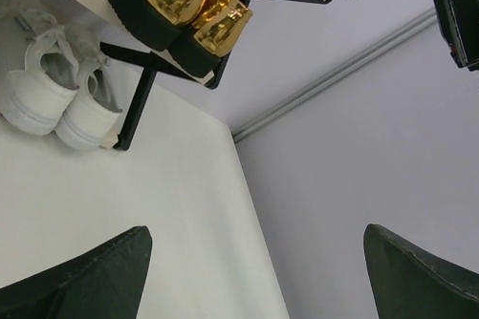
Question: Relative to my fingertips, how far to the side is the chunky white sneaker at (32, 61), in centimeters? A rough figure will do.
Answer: left by 27 cm

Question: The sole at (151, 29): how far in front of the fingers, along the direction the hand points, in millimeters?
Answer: 289 mm

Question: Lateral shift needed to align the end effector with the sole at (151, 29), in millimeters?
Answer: left by 109 mm

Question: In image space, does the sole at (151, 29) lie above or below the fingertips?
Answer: above

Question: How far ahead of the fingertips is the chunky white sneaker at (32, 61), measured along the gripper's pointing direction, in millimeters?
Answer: 318 mm

